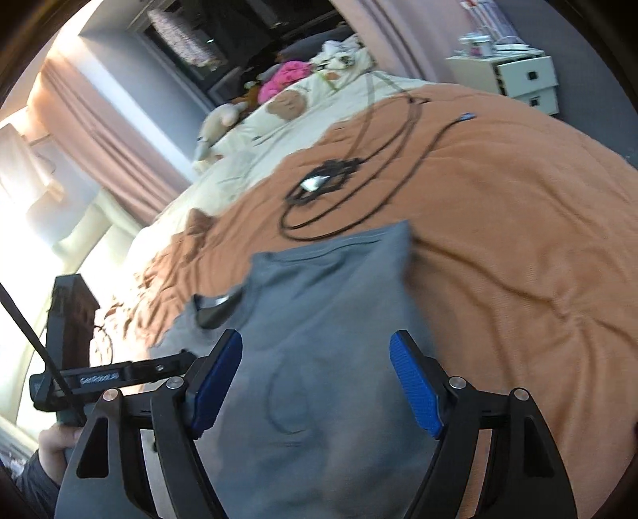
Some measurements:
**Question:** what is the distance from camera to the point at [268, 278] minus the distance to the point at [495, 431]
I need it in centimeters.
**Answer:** 25.1

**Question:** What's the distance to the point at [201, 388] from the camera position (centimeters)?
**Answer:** 7.4

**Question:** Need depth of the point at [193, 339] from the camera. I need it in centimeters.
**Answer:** 34.5

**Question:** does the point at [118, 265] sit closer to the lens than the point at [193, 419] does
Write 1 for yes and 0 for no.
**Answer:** 0

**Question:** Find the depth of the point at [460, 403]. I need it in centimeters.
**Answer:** 6.5

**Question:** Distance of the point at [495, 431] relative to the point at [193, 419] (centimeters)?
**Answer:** 10.6

